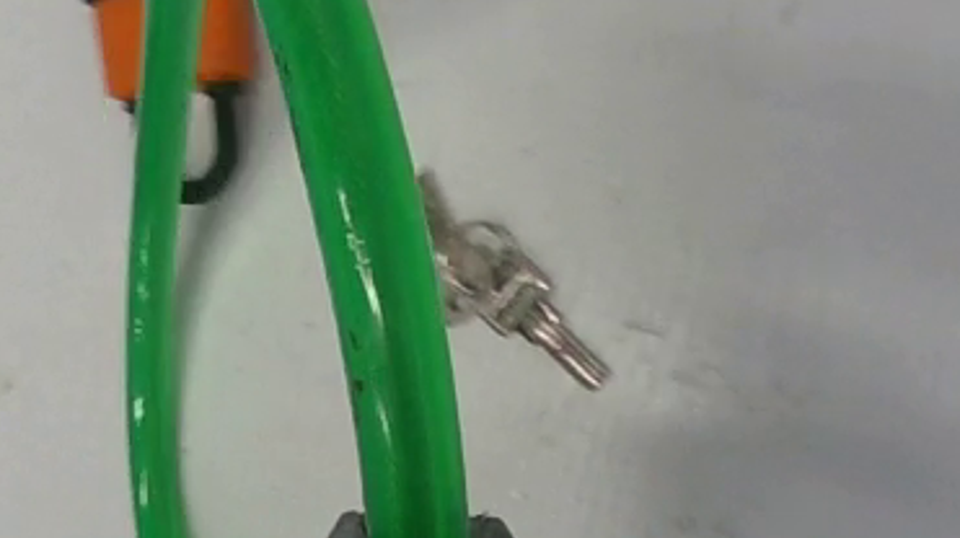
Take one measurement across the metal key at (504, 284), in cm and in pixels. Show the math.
Actual size ~ 2.3 cm
Edges: (463, 320), (532, 261)
Apparent size = sqrt((532 - 463)**2 + (320 - 261)**2) = 91 px
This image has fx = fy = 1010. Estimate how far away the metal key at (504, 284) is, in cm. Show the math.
Depth = focal length * actual size / apparent size = 1010 * 2.3 / 91 = 25.5 cm
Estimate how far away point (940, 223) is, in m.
0.21
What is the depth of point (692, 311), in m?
0.23
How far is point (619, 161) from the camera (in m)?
0.24
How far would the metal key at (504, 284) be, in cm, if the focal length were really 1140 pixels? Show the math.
Depth = focal length * actual size / apparent size = 1140 * 2.3 / 91 = 28.8 cm
